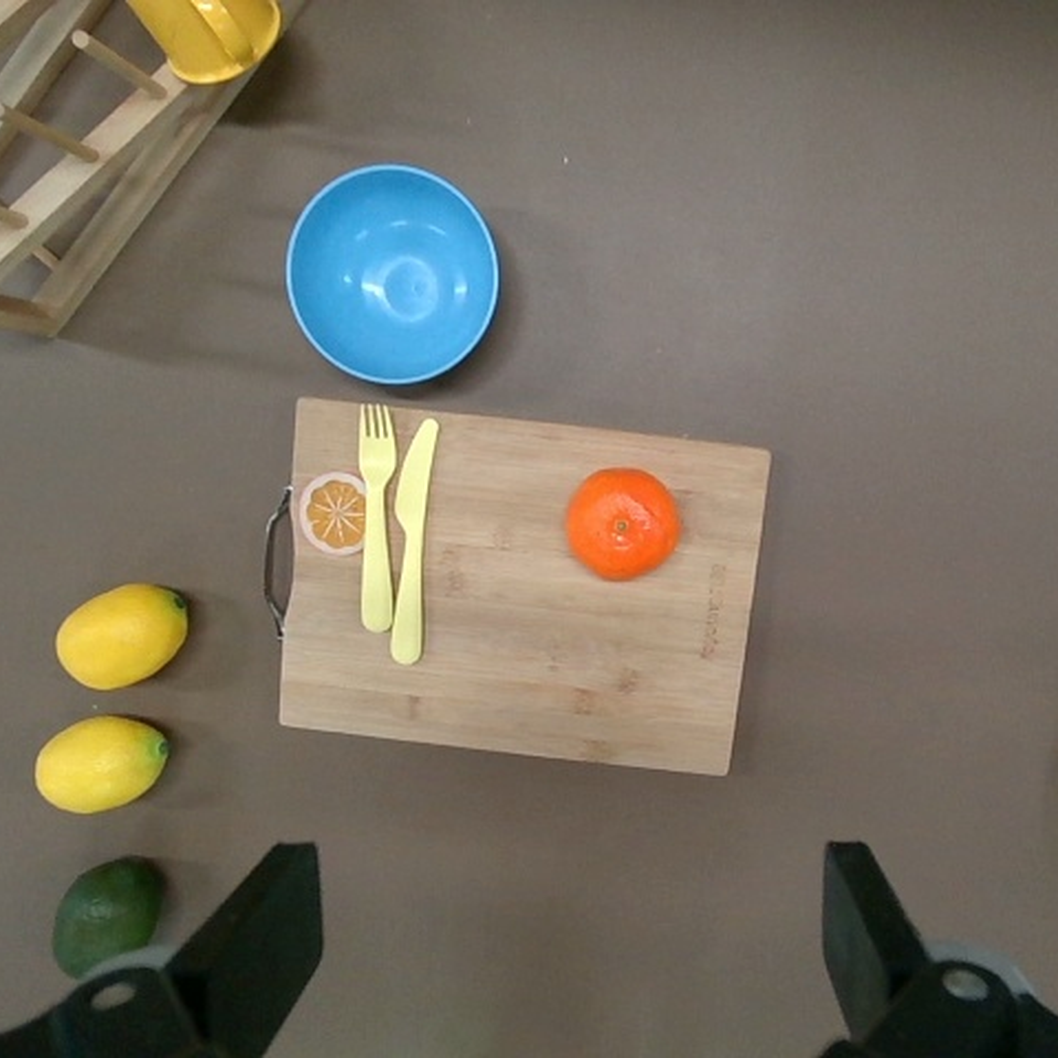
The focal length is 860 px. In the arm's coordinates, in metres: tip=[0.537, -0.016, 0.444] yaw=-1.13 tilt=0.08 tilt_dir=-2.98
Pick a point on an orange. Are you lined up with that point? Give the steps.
Orange: pixel (624, 516)
Going straight down, the gripper lands at: (626, 536)
Offset right in the picture ≈ -0.001 m
Offset up in the picture ≈ 0.013 m
Picture right, in the arm's axes = (cos(yaw), sin(yaw)) = (cos(-1.13), sin(-1.13)) = (0.427, -0.904)
Picture up, in the arm's axes = (-sin(yaw), cos(yaw)) = (0.904, 0.427)
Move = offset right × picture right + offset up × picture up = -0.001 × (0.427, -0.904) + 0.013 × (0.904, 0.427) = (0.011, 0.006) m
Goal = tip + move = (0.537, -0.016) + (0.011, 0.006) = (0.548, -0.010) m
Distance to move = √(0.011² + 0.006²) = 0.013 m
Lined up (within 0.02 m)? 0.013 < 0.02, so yes
